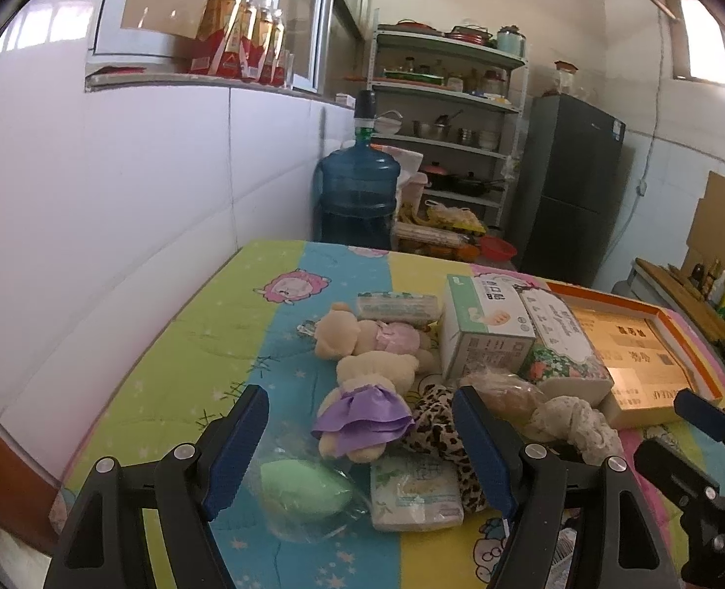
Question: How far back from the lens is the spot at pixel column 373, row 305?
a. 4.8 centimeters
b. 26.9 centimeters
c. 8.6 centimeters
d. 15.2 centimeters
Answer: b

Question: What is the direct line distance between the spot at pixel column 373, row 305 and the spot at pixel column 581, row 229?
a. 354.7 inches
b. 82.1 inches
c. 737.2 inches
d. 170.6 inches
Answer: b

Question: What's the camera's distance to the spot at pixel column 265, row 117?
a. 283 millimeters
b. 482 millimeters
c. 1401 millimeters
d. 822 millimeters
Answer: b

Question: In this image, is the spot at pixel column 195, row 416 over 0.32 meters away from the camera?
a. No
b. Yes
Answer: a

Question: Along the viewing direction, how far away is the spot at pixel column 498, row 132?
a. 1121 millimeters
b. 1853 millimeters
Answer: b

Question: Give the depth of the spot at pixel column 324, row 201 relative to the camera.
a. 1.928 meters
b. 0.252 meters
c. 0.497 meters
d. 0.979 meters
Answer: d

